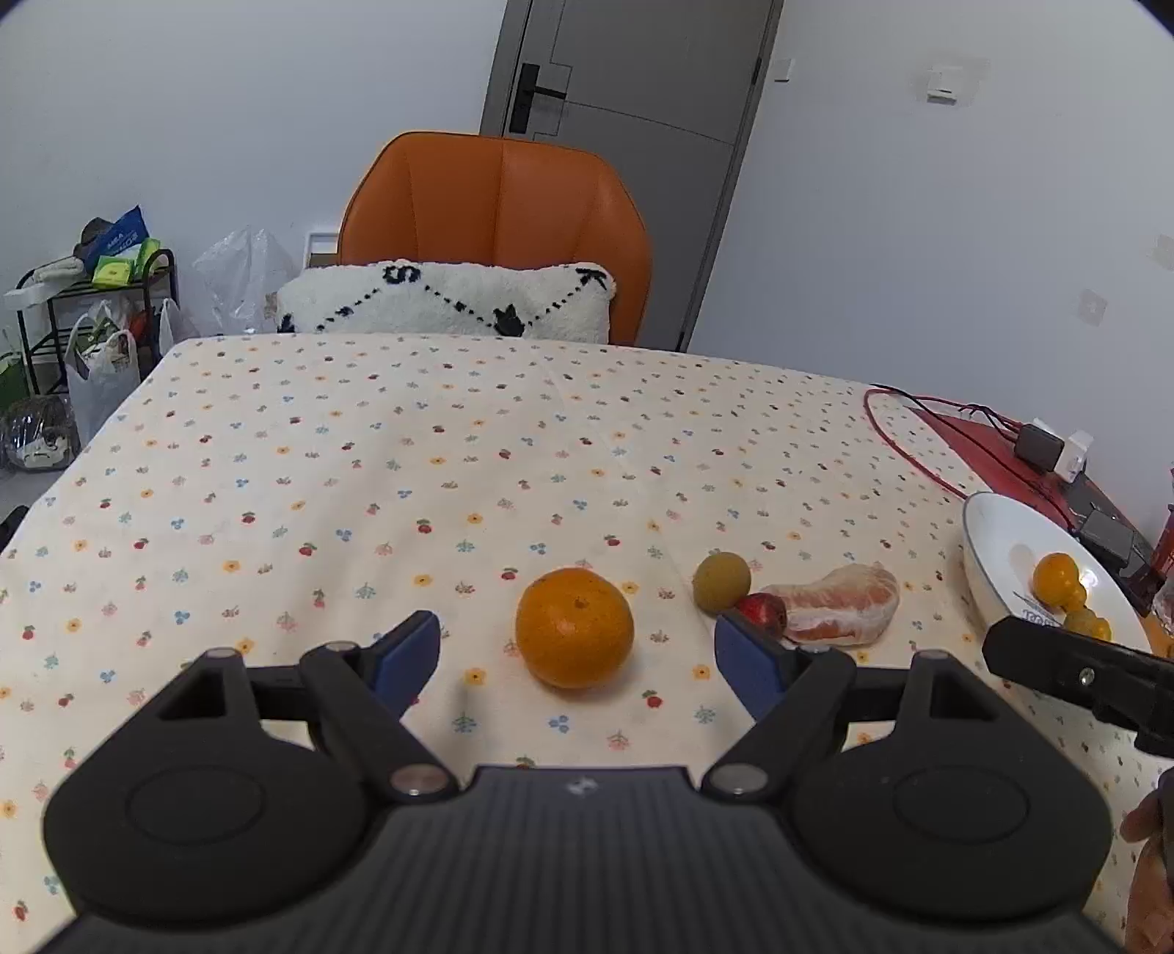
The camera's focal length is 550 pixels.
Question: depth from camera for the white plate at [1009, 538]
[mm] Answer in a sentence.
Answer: The camera is separated from the white plate at [1009, 538] by 314 millimeters.

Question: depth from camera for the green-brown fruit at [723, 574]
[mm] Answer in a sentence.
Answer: The camera is separated from the green-brown fruit at [723, 574] by 226 millimeters.

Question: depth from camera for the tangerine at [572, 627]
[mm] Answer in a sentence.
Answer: The camera is separated from the tangerine at [572, 627] by 172 millimeters.

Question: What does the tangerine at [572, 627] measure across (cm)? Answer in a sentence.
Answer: To fit around the tangerine at [572, 627], the fingers should spread 4.0 centimeters.

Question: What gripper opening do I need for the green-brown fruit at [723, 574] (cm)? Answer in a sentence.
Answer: The width of the green-brown fruit at [723, 574] is 2.8 centimeters.

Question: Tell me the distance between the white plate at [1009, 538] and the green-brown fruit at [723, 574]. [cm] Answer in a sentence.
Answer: distance from the white plate at [1009, 538] to the green-brown fruit at [723, 574] is roughly 27.4 centimeters

